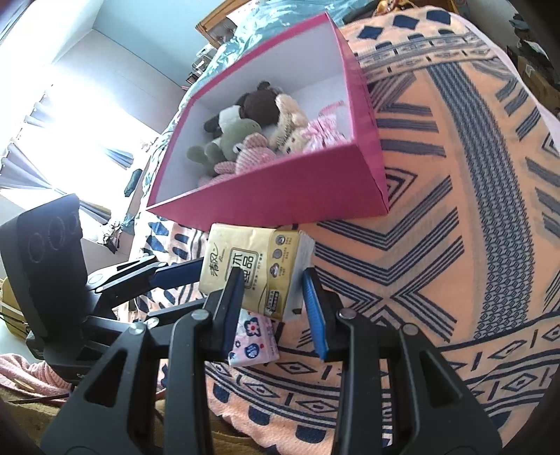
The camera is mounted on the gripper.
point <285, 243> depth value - 11.8 centimetres
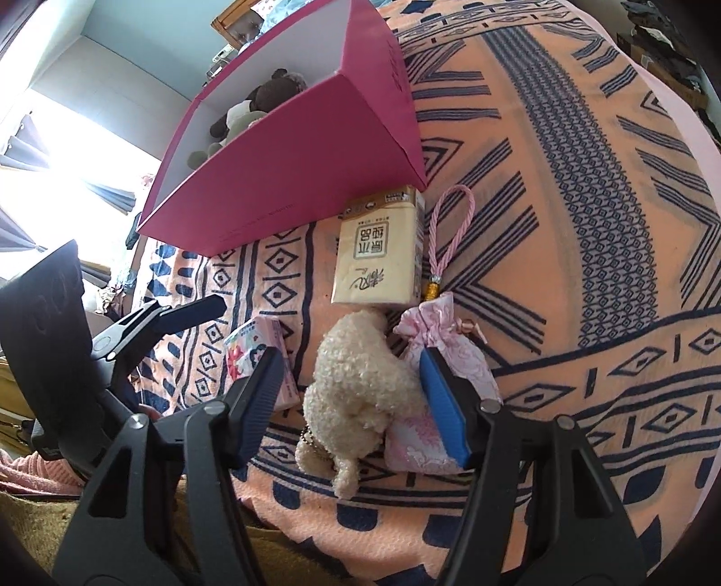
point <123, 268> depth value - 171.3 centimetres
